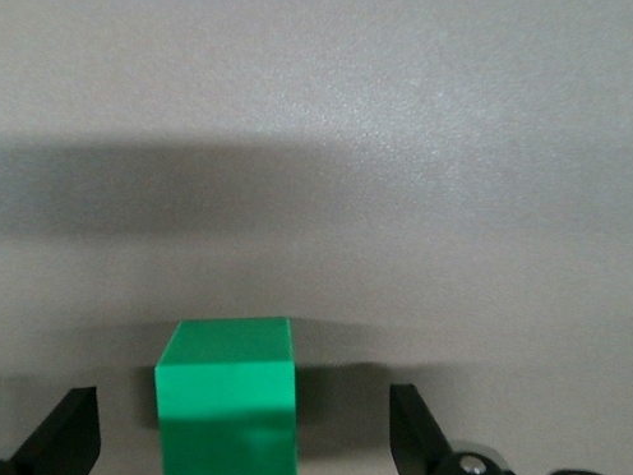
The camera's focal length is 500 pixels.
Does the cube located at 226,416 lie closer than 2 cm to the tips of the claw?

Nope.

